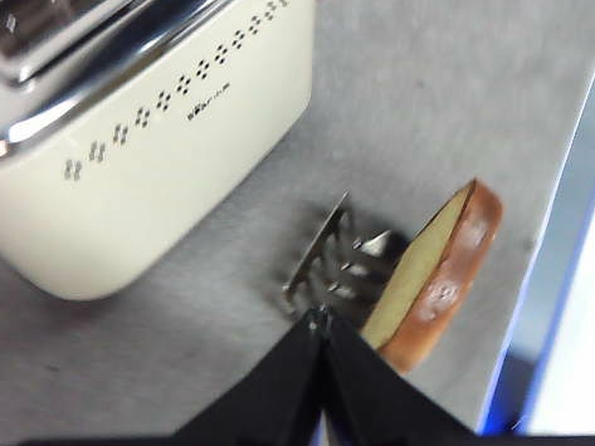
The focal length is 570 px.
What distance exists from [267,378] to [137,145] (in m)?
0.213

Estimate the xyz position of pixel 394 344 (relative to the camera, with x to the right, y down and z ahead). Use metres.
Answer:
(0.042, 0.053, 0.247)

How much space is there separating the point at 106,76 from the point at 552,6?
426 millimetres

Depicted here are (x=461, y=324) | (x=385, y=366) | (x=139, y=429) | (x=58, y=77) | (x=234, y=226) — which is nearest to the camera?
(x=385, y=366)

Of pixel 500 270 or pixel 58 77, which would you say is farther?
pixel 500 270

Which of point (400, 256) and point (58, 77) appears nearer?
point (58, 77)

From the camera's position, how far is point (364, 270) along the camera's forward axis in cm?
39.6

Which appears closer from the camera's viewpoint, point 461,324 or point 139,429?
point 139,429

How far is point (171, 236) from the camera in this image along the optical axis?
374 millimetres

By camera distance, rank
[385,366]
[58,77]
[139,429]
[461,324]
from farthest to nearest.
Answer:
[461,324]
[139,429]
[58,77]
[385,366]

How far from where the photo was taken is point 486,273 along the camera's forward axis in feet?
1.292

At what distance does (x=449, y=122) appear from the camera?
0.450 meters

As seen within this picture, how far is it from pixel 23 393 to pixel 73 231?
134 millimetres

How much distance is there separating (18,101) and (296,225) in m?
0.215

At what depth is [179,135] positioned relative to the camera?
308 mm

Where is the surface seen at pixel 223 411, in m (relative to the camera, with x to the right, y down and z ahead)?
(-0.011, 0.028, 0.086)

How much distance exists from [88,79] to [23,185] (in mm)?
53

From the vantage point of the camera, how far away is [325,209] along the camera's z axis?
0.418 m

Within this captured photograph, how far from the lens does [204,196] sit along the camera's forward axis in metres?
0.375

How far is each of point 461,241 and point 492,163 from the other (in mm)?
202

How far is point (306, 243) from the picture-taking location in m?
0.406

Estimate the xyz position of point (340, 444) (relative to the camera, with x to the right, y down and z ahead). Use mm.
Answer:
(7, 39, 100)

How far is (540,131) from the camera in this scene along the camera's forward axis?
0.445m
